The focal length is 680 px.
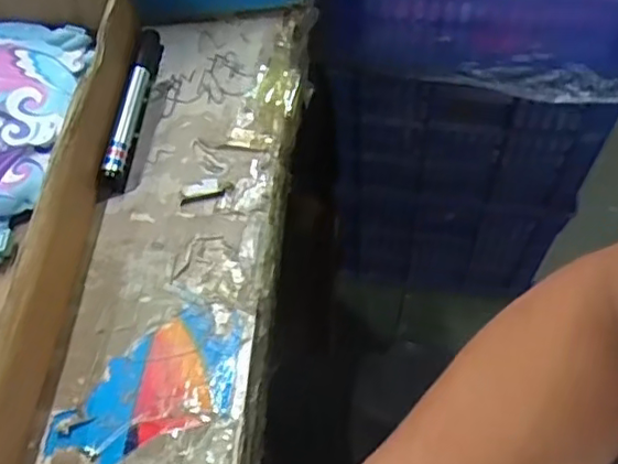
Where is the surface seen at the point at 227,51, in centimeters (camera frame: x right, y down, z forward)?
(-6.1, -13.5, 50.4)

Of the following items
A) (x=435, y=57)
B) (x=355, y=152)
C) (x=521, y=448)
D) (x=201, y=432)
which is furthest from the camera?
(x=355, y=152)

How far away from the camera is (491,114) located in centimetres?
78.1

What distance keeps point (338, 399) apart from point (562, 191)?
0.484 m

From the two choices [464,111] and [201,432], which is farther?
[464,111]

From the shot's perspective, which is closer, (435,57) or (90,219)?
(90,219)

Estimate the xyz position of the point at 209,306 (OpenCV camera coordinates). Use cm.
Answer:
(-5.8, 4.4, 40.1)

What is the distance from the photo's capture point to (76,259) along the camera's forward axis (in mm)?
418

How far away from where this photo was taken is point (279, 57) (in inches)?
19.37

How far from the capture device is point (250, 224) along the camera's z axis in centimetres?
42.5

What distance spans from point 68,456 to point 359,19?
49.7cm

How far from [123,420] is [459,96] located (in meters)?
0.541

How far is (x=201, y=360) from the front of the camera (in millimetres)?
386

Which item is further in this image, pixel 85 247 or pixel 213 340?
pixel 85 247

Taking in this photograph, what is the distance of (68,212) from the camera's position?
40.7cm

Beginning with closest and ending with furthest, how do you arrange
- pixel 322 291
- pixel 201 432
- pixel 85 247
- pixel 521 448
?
1. pixel 521 448
2. pixel 201 432
3. pixel 85 247
4. pixel 322 291

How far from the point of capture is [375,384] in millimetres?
565

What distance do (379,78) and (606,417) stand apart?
522mm

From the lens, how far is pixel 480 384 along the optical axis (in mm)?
300

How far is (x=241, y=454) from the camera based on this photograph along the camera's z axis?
360mm

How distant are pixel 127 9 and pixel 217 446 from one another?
31.0 cm

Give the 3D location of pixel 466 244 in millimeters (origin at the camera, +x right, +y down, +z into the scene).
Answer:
(245, 19, 1047)

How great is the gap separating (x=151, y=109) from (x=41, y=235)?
141mm
